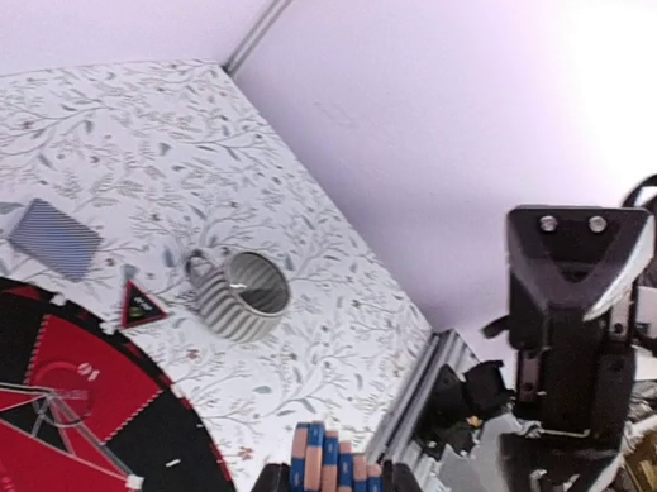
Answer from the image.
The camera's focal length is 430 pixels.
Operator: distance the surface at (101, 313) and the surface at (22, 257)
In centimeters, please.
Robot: About 10.4cm.
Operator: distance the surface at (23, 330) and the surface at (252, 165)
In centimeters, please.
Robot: About 46.7cm.
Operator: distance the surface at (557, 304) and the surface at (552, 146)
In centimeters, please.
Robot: About 65.5cm.
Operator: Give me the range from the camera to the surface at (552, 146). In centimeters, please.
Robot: Depth: 65.3cm.
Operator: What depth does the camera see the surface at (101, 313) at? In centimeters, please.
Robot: Maybe 39.9cm.
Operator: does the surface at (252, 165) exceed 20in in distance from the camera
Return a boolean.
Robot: true
